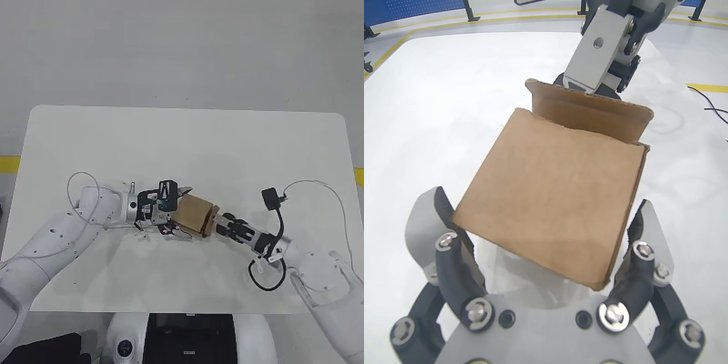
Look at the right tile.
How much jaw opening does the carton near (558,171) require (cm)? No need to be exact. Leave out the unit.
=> 9
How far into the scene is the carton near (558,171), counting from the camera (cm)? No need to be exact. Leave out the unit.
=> 10
